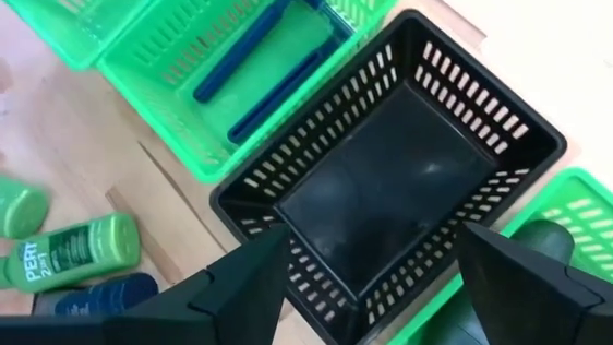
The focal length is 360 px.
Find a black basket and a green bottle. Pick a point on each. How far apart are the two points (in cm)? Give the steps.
Black basket: at (408, 154), depth ≈ 23.4 cm
Green bottle: at (81, 252), depth ≈ 22.6 cm
Difference across the image ≈ 22.1 cm
Depth difference = 23.4 − 22.6 = 0.8 cm
Total distance = √(difference across the image² + depth difference²) = √(22.1² + 0.8²) = 22.1 cm
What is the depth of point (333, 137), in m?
0.231
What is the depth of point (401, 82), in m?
0.239
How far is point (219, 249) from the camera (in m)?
0.242
